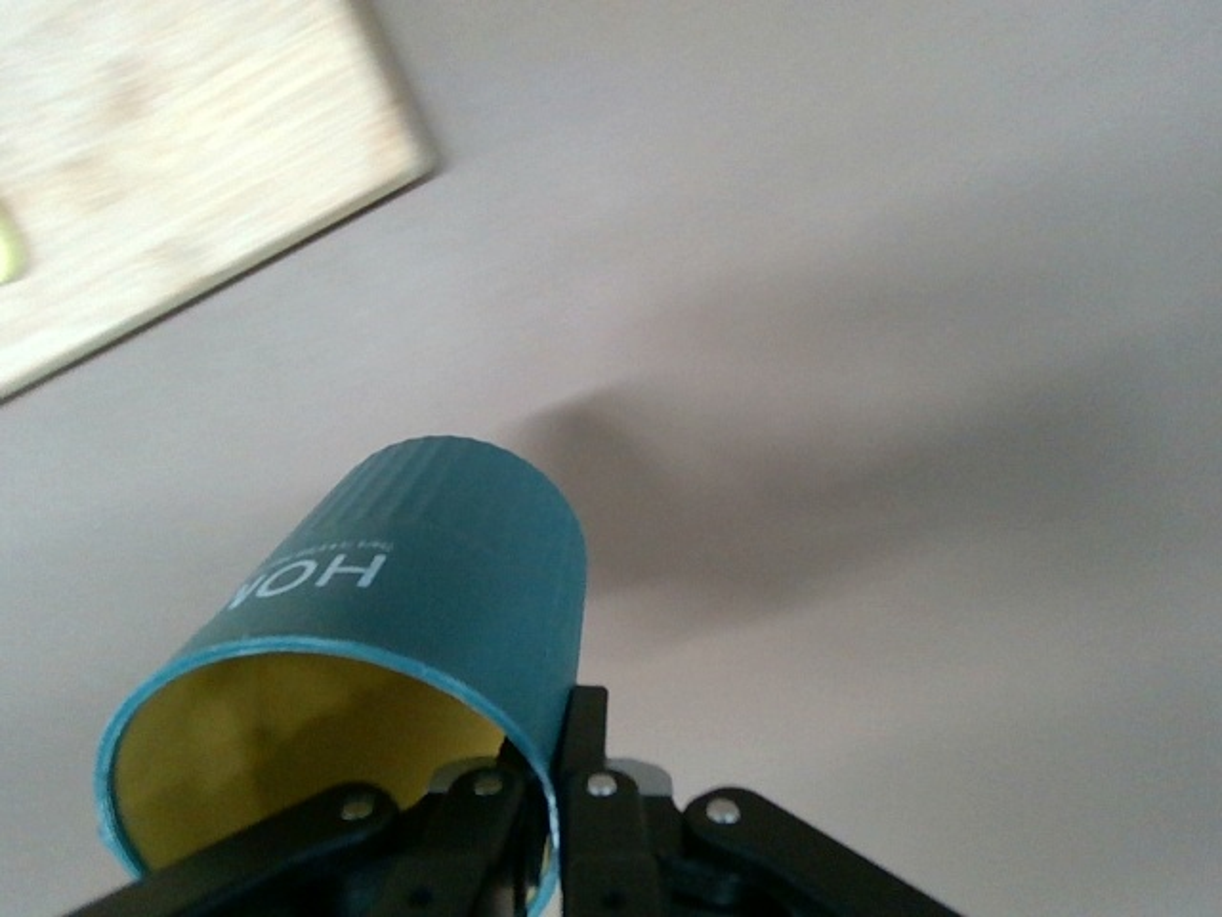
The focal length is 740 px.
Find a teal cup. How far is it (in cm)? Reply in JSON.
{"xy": [405, 639], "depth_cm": 11.3}
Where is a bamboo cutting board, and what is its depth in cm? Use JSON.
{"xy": [184, 138], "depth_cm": 25.3}
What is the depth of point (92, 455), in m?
0.304
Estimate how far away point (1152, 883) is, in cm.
31.5
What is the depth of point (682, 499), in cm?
28.6
